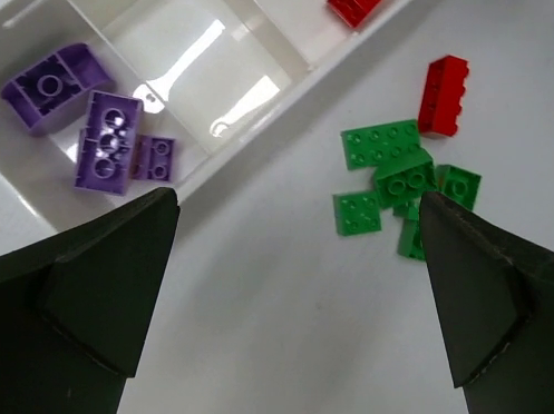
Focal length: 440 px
If someone meant to list the purple lego at x=46, y=96 and the long red lego at x=439, y=110 from left to right but mistakenly went right to left, which would they name first, the long red lego at x=439, y=110 or the purple lego at x=46, y=96? the long red lego
From the camera's view, which side of the purple lego at x=46, y=96 should I push, left or right, to slide it toward the long red lego at x=439, y=110? left
Is it wrong to say that the green four-stud lego at x=356, y=208 sits right of the purple brick at x=155, y=151 from the camera's point of view? no
If the camera were rotated 180 degrees about its viewing axis, would the purple brick at x=155, y=151 appear to the right of the gripper? yes
